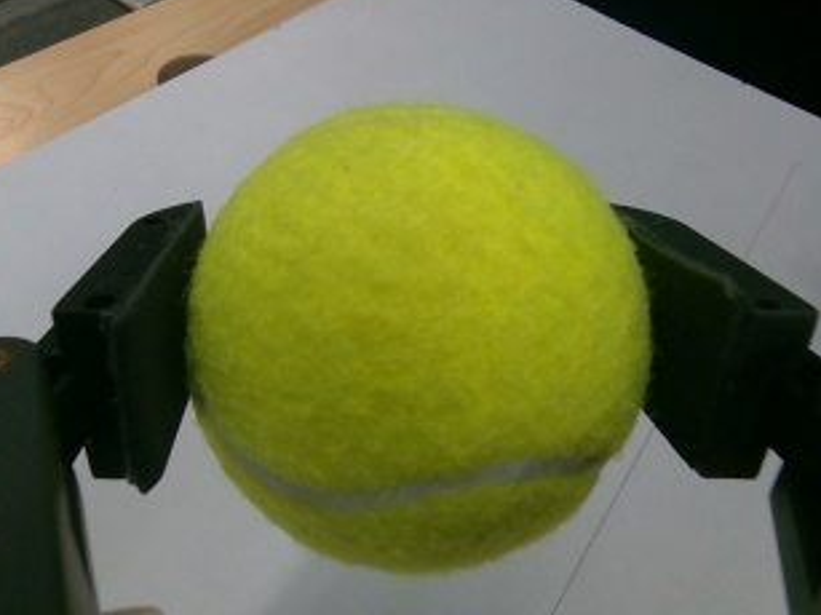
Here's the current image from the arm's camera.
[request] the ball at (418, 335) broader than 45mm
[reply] yes
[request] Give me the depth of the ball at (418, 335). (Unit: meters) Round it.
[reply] 0.07m
